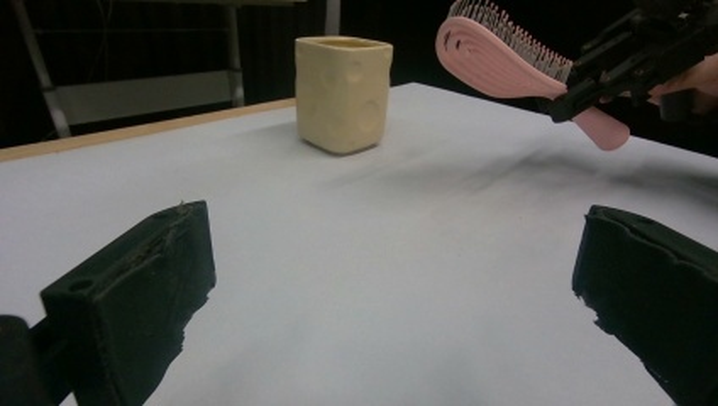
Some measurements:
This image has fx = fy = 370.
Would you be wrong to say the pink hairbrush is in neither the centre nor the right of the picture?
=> yes
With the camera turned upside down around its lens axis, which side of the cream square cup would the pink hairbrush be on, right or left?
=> left
